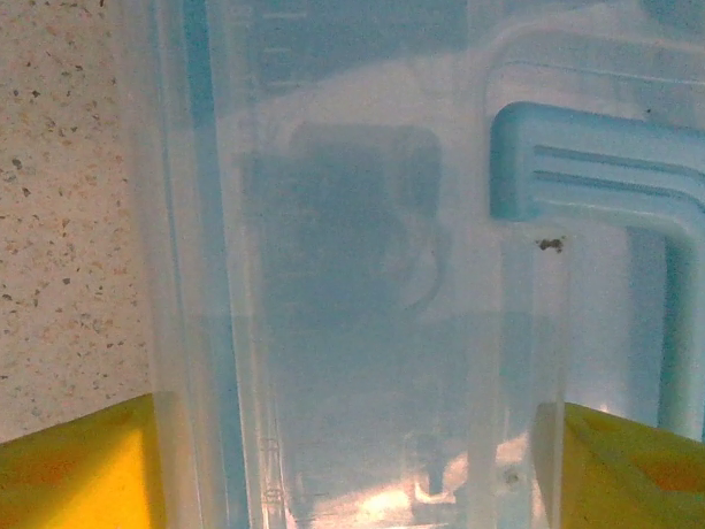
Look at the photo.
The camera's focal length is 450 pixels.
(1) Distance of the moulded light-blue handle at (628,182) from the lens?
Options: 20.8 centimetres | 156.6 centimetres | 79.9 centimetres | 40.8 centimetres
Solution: 20.8 centimetres
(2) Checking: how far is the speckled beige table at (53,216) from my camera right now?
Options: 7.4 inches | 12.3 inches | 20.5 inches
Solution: 7.4 inches
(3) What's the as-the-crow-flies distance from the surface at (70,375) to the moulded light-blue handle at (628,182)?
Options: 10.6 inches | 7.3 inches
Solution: 10.6 inches
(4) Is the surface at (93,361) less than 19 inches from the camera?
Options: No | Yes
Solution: Yes
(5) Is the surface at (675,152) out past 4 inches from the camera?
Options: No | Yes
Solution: Yes
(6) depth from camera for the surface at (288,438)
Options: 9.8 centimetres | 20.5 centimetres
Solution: 20.5 centimetres
